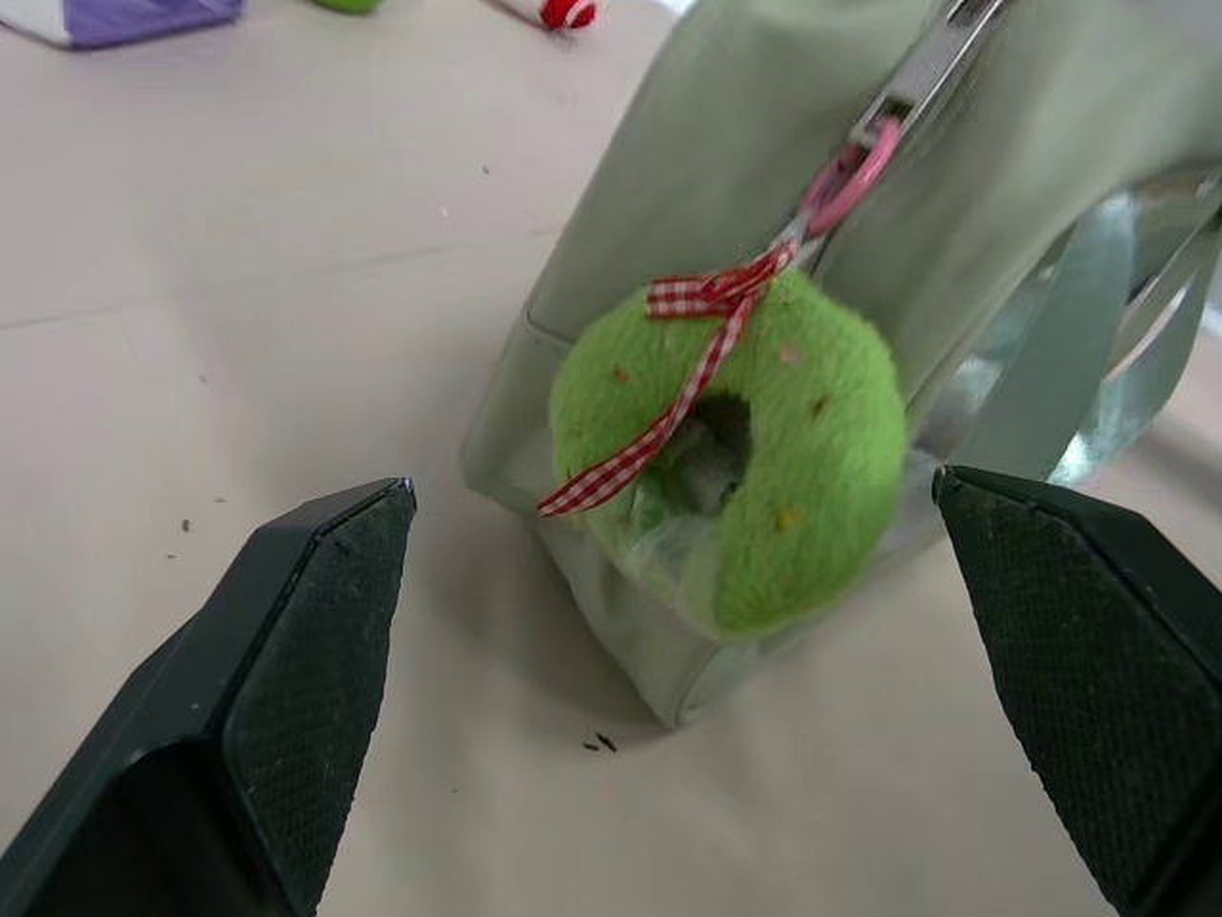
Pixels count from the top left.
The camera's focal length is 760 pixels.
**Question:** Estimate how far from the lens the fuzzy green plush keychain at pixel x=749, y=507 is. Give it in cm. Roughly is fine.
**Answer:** I'd say 12 cm.

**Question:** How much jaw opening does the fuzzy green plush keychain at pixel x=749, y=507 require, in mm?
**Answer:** Just about 62 mm.

